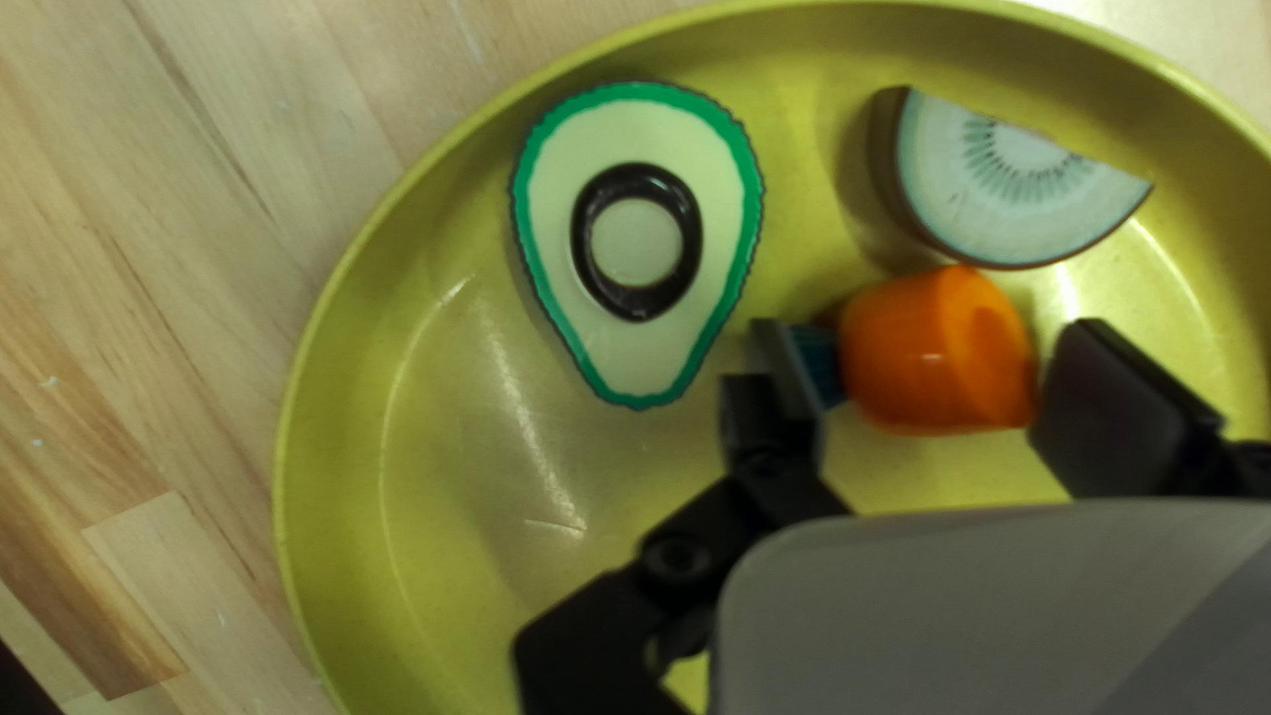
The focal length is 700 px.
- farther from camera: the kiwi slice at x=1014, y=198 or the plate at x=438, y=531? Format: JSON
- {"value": "plate"}
